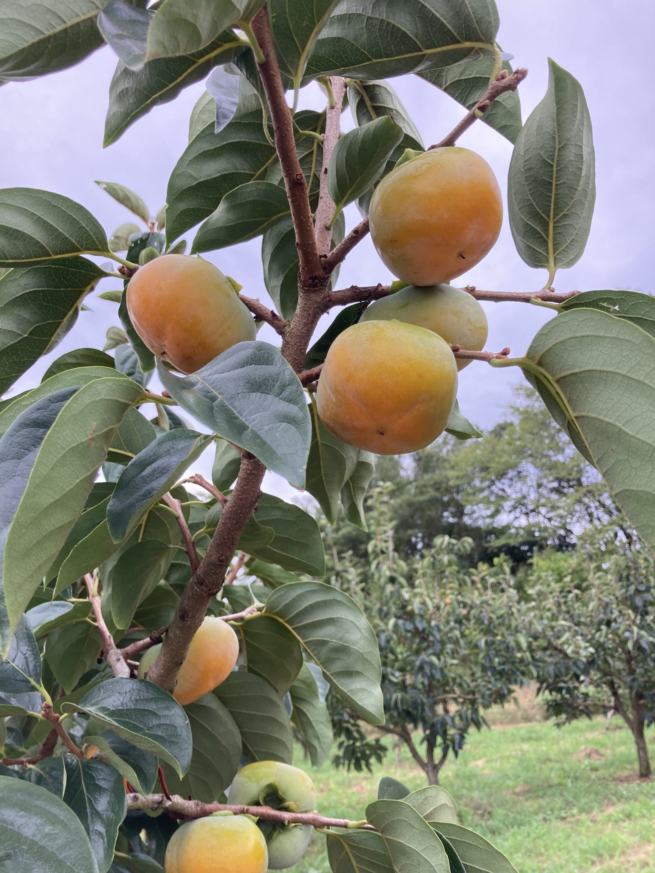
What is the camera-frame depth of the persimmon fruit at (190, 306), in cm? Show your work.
Opposite edges: (154, 258), (215, 357)
Actual size across the view ~ 9.5 cm
Size in pixels = sqrt((215 - 154)**2 + (357 - 258)**2) = 116 px
Focal length ~ 660 px
Distance = focal length * actual size / size in pixels = 660 * 9.5 / 116 = 54.1 cm
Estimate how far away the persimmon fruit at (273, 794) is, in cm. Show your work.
Opposite edges: (272, 761), (272, 868)
Actual size across the view ~ 12.5 cm
Size in pixels = 868 - 761 = 107 px
Distance = focal length * actual size / size in pixels = 660 * 12.5 / 107 = 77.1 cm
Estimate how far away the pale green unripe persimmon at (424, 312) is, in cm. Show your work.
Opposite edges: (368, 306), (487, 338)
Actual size across the view ~ 10.5 cm
Size in pixels = sqrt((487 - 368)**2 + (338 - 306)**2) = 123 px
Distance = focal length * actual size / size in pixels = 660 * 10.5 / 123 = 56.3 cm
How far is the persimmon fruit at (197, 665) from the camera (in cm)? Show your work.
Opposite edges: (139, 676), (229, 624)
Actual size across the view ~ 11.6 cm
Size in pixels = sqrt((229 - 139)**2 + (676 - 624)**2) = 104 px
Distance = focal length * actual size / size in pixels = 660 * 11.6 / 104 = 73.6 cm
